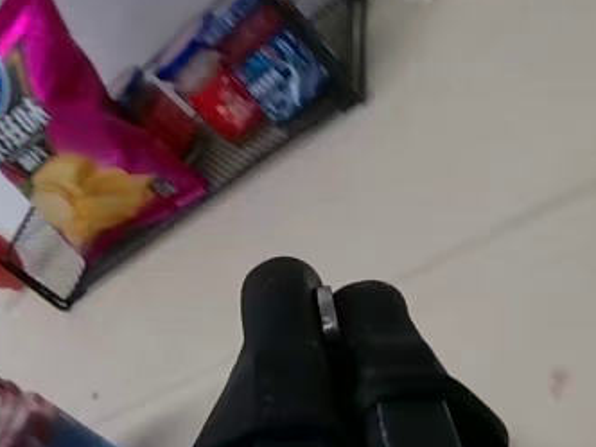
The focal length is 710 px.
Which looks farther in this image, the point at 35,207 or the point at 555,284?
the point at 35,207

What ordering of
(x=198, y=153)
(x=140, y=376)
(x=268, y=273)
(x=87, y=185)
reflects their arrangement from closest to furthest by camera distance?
1. (x=268, y=273)
2. (x=140, y=376)
3. (x=87, y=185)
4. (x=198, y=153)

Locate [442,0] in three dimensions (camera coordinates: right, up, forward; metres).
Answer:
(0.088, 0.137, 0.448)

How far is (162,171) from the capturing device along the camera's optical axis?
50.0cm

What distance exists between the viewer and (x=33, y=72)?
468mm

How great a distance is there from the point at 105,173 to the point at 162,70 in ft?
0.268

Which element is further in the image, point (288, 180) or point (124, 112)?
point (124, 112)

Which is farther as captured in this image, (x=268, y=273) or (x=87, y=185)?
(x=87, y=185)

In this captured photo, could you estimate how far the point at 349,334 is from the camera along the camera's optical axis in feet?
0.279

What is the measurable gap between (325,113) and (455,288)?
0.204 m

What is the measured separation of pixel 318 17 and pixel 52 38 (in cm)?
17.9

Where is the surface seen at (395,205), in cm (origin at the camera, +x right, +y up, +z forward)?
(4.4, 0.8, 32.6)

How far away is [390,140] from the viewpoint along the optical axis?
1.217ft

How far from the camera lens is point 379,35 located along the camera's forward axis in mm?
481

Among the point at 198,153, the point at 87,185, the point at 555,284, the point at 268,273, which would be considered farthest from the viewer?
the point at 198,153

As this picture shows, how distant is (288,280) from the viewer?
0.093 metres

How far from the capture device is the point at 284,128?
17.95 inches

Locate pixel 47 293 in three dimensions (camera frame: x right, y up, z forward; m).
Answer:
(-0.197, -0.055, 0.540)

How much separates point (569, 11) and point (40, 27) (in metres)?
0.327

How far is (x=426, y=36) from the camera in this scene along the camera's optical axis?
1.403 feet

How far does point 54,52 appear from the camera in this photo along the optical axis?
1.552ft

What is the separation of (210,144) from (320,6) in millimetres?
153
